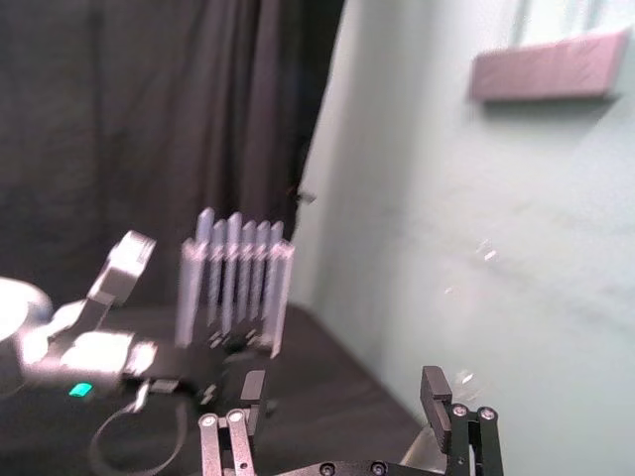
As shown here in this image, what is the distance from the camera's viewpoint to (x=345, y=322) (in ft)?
4.663

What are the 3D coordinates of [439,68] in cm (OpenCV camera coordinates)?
(28.4, -42.4, 93.8)

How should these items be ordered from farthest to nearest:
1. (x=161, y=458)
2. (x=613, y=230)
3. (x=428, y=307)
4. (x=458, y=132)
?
1. (x=428, y=307)
2. (x=458, y=132)
3. (x=613, y=230)
4. (x=161, y=458)

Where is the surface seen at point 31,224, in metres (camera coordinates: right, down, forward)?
(-0.825, -0.056, 1.100)

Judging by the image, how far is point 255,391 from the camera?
0.159 metres

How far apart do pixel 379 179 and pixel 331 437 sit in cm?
86.9

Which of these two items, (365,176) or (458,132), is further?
(365,176)

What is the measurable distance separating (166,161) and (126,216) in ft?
0.674

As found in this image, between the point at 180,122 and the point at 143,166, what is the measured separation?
0.166m

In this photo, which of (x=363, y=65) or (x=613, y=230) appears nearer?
(x=613, y=230)

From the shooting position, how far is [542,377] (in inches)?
28.23

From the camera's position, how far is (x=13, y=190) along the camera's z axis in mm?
1066

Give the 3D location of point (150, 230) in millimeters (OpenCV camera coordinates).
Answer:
(-520, -42, 1184)

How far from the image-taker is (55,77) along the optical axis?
1.016 m

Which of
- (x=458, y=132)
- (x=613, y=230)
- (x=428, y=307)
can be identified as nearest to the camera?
(x=613, y=230)

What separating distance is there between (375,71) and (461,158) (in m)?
0.475

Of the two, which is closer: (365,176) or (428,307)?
(428,307)

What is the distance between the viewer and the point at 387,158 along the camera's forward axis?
1148 millimetres

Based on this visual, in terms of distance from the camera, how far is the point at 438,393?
15.6cm

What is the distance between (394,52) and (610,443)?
1019 mm

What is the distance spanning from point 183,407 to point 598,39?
2.637 feet

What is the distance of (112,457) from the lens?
391 millimetres

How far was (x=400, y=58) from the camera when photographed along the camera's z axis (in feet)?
3.529
